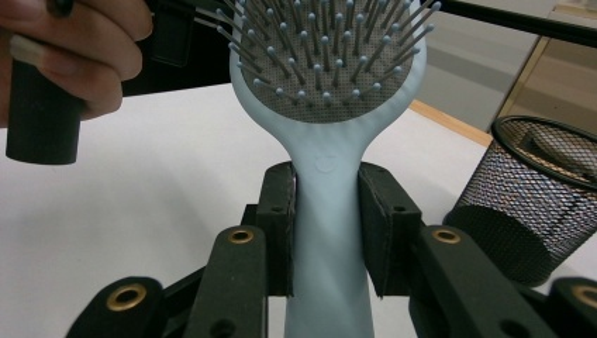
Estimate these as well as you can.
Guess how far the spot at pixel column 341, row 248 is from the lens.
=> 8.3 cm
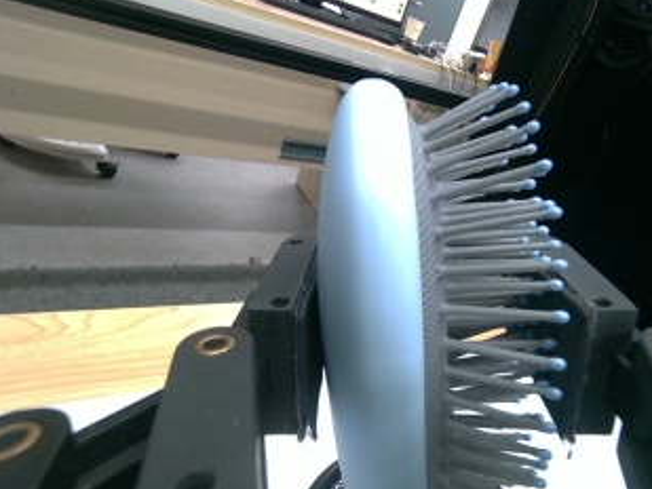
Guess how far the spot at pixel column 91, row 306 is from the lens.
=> 120.3 cm
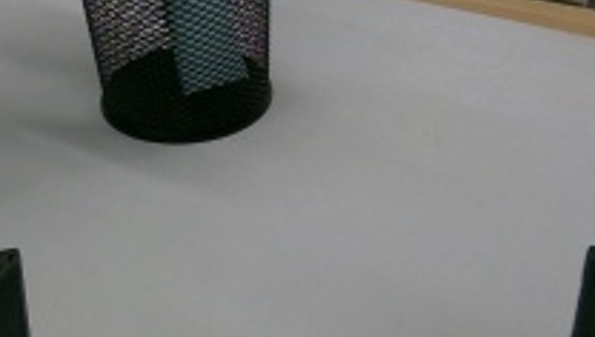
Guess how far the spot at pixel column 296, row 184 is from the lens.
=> 25.3 cm
